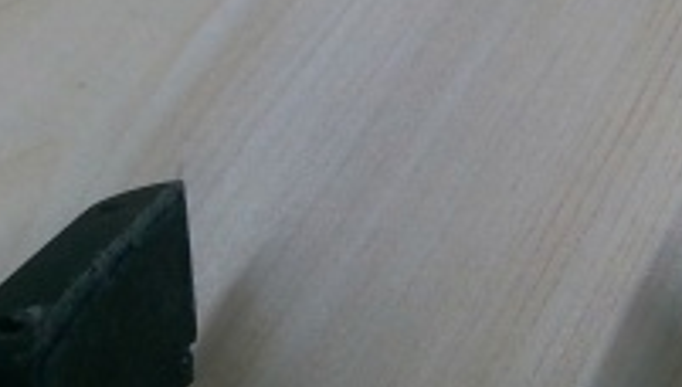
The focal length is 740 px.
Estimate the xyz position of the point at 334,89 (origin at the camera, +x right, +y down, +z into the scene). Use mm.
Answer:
(-1, -17, 125)

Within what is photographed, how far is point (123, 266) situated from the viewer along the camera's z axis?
0.078 m

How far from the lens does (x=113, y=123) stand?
0.126 metres

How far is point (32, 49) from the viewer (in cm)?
13.3

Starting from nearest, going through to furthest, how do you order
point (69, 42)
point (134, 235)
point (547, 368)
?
point (134, 235), point (547, 368), point (69, 42)

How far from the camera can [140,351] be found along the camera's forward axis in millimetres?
82

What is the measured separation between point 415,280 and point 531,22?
2.01 inches

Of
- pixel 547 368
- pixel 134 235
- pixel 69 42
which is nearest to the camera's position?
pixel 134 235

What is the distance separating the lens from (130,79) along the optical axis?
5.06 inches

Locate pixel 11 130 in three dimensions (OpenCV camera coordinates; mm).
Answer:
(-54, -10, 127)

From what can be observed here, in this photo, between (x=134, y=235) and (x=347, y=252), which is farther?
(x=347, y=252)

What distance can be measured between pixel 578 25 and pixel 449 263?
50mm

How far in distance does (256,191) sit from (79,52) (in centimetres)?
4.2

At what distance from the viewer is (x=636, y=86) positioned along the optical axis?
0.120 m

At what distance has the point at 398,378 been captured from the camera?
0.106m

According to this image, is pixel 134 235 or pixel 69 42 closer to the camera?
pixel 134 235

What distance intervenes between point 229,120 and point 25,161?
33 mm

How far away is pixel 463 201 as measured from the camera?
0.115 m

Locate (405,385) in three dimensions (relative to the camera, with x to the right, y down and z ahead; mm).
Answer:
(9, 27, 105)

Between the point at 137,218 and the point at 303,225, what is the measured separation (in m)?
0.036

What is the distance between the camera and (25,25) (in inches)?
5.31

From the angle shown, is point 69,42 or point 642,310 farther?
point 69,42

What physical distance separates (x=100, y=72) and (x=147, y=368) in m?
0.064
